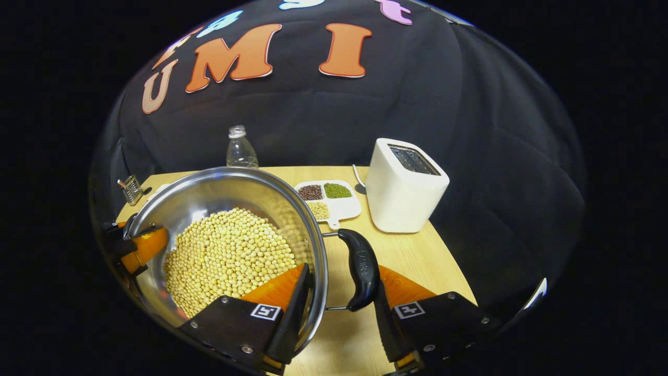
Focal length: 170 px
Between the toaster @ (407,193) and point (364,249), the more distant from the lens is the toaster @ (407,193).
The distance between the lens and the pot @ (219,188) is 174 mm.
Point (371,117) appears at a camera distance of 528 mm.
Between point (332,106) and point (371,117), the distance is 143 mm.
Looking through the camera, point (453,235) is about 576 mm away.
Point (355,138) lies at roughly 580 mm from the camera.
The distance from the pot @ (219,188) to the toaster @ (407,193) is 276 mm.
